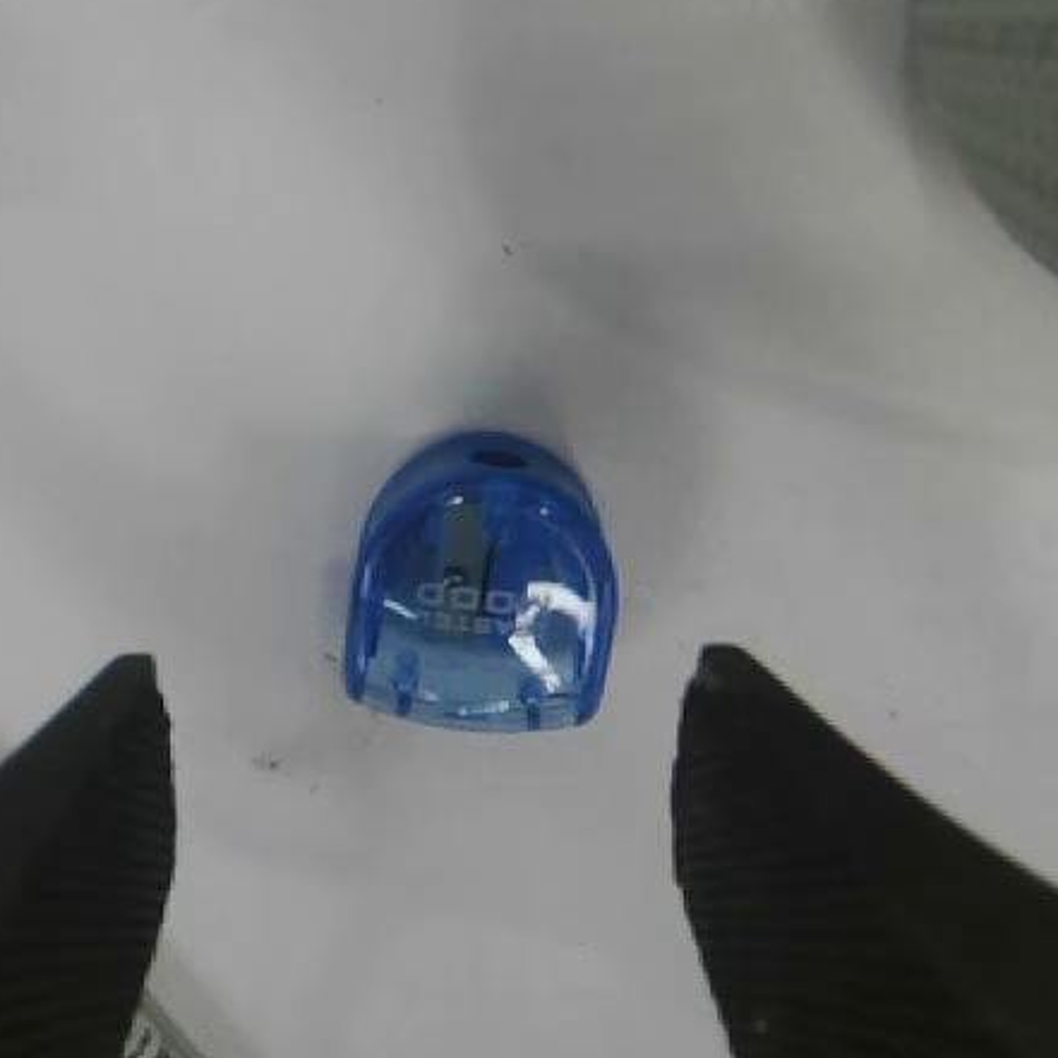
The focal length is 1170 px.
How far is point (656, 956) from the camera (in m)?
0.19
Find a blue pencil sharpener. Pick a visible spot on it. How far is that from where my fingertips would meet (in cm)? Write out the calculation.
Where the fingertips would meet: pixel (418, 684), depth ≈ 12.1 cm
Blue pencil sharpener: pixel (485, 576), depth ≈ 15.7 cm
Ahead = object depth - fingertip depth = 15.7 - 12.1 = 3.6 cm
Right of the fingertips ≈ 0.9 cm
Down from the fingertips ≈ -0.7 cm
Distance = √(ahead² + right² + down²) = √(3.6² + 0.9² + (-0.7)²) = 3.8 cm
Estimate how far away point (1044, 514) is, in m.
0.17
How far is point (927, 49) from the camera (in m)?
0.15
